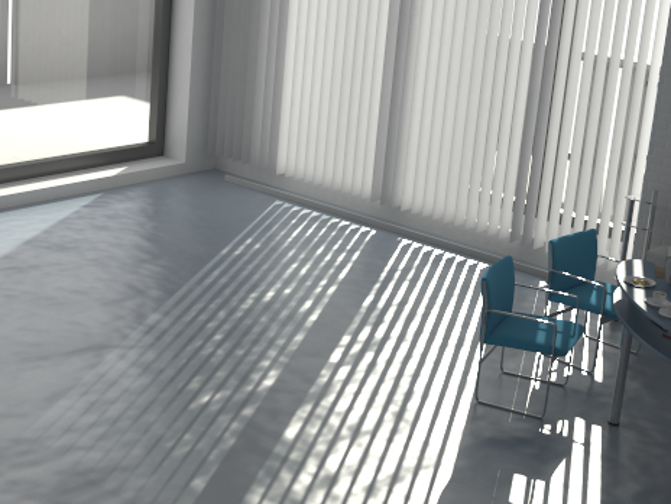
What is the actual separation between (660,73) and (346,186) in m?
2.94

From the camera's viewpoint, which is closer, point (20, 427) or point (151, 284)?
point (20, 427)

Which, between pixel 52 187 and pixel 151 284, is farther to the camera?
pixel 52 187

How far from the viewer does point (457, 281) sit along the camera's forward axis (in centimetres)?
899

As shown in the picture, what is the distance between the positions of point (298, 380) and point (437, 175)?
10.1 feet

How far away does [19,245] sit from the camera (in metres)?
8.94

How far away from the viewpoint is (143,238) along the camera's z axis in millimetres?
9336

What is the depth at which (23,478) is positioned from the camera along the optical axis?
19.1 ft

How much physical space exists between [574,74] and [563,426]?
10.1 feet

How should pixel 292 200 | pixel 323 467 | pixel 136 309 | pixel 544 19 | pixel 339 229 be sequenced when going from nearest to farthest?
pixel 323 467
pixel 136 309
pixel 544 19
pixel 339 229
pixel 292 200

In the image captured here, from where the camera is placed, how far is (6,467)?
19.4 feet

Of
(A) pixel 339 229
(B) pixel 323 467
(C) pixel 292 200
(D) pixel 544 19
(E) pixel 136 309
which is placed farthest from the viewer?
(C) pixel 292 200

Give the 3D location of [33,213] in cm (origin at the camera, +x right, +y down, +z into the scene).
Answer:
(-225, -29, 968)

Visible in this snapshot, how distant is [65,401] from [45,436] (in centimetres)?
40

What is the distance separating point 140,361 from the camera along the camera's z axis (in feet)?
23.6

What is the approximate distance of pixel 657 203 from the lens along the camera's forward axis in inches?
321

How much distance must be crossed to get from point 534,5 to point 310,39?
208cm

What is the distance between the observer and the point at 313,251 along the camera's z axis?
9.38 meters

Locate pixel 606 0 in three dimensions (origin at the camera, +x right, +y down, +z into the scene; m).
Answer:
(1.84, -1.71, 8.60)

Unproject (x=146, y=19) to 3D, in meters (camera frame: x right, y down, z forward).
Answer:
(-1.59, -1.96, 10.81)

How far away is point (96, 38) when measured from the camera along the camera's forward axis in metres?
10.4

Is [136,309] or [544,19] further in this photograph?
[544,19]

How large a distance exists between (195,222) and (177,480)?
13.5ft
